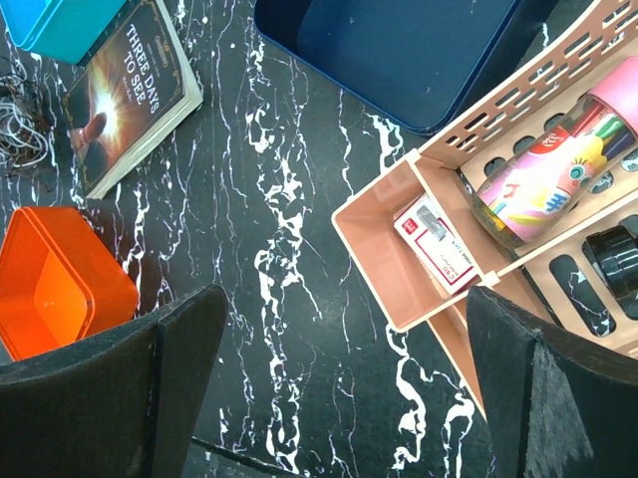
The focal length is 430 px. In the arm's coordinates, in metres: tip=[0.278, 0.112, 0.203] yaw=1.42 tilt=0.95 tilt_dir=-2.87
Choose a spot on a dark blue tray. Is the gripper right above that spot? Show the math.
Dark blue tray: at (419, 54)
Where the gripper would land: (482, 257)
Offset right in the image ≈ -0.045 m
Offset up in the image ≈ 0.153 m
Image right, in the arm's axes = (cos(yaw), sin(yaw)) = (cos(1.42), sin(1.42)) = (0.150, 0.989)
Image up, in the arm's axes = (-sin(yaw), cos(yaw)) = (-0.989, 0.150)
Move = offset right × image right + offset up × image up = -0.045 × (0.150, 0.989) + 0.153 × (-0.989, 0.150) = (-0.158, -0.022) m
New position = tip + move = (0.278, 0.112) + (-0.158, -0.022) = (0.120, 0.090) m
Distance to move = √((-0.158)² + (-0.022)²) = 0.160 m
Lined up (within 0.02 m)? 0.160 ≥ 0.02, so no
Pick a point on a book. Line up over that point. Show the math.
Book: at (131, 99)
Where the gripper would land: (482, 257)
Offset right in the image ≈ -0.378 m
Offset up in the image ≈ 0.165 m
Image right, in the arm's axes = (cos(yaw), sin(yaw)) = (cos(1.42), sin(1.42)) = (0.150, 0.989)
Image up, in the arm's axes = (-sin(yaw), cos(yaw)) = (-0.989, 0.150)
Move = offset right × image right + offset up × image up = -0.378 × (0.150, 0.989) + 0.165 × (-0.989, 0.150) = (-0.220, -0.349) m
New position = tip + move = (0.278, 0.112) + (-0.220, -0.349) = (0.058, -0.237) m
Distance to move = √((-0.220)² + (-0.349)²) = 0.413 m
Lined up before moving (within 0.02 m)? 0.413 ≥ 0.02, so no
